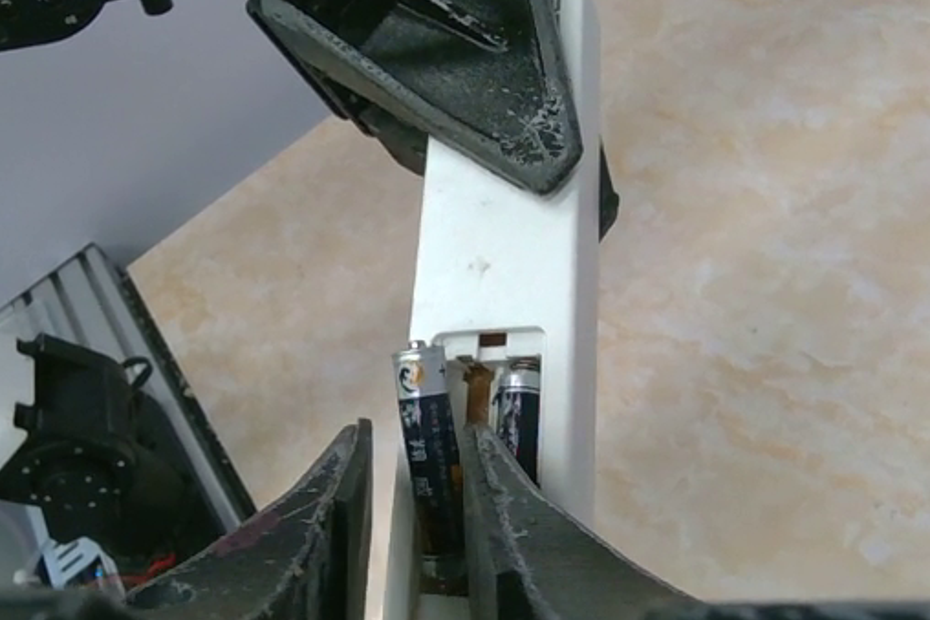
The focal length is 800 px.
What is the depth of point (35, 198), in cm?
66.9
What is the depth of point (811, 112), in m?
0.53
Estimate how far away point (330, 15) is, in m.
0.18
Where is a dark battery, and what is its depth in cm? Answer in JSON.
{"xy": [425, 414], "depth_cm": 15.3}
